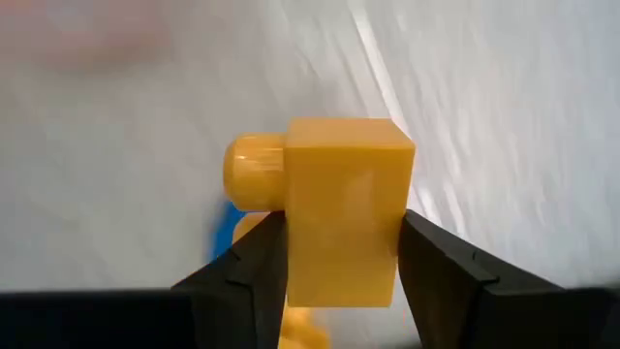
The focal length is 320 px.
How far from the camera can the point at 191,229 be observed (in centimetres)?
27.6

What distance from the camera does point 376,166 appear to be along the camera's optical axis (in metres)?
0.093

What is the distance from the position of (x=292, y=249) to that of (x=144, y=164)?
21.2 cm

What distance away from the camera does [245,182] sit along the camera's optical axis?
0.101m

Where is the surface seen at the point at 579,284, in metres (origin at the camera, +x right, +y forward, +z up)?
(0.246, 0.282, -0.099)

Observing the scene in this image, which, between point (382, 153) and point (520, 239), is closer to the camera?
point (382, 153)

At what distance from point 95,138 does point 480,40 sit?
319 mm

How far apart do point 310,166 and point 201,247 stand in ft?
0.723

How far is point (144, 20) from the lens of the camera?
23.9 cm

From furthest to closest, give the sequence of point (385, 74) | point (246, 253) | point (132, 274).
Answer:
point (132, 274)
point (385, 74)
point (246, 253)

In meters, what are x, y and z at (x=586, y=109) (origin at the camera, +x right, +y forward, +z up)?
(0.222, 0.248, 0.053)

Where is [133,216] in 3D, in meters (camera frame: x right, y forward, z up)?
(-0.155, 0.274, -0.036)

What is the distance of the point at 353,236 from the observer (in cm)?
10.1

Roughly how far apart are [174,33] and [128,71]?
49mm

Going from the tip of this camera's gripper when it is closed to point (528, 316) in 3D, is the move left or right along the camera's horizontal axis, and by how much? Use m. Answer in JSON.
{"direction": "right", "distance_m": 0.022}

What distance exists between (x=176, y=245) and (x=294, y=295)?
8.12 inches

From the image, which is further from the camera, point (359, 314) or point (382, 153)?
point (359, 314)

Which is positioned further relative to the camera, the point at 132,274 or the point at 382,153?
the point at 132,274

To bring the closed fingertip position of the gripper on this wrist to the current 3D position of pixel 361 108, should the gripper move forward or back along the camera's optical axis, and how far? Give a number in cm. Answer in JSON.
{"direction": "forward", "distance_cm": 14.1}

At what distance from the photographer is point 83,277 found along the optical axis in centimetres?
28.9

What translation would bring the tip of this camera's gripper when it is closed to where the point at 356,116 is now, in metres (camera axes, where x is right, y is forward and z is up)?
(0.028, 0.143, 0.065)

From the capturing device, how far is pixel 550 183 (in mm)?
262

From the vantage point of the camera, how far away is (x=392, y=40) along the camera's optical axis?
9.41 inches

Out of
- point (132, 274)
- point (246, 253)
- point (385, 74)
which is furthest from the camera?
point (132, 274)

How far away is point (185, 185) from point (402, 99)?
193 mm

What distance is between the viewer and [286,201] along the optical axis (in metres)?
0.098

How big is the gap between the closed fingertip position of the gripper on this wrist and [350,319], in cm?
22.1
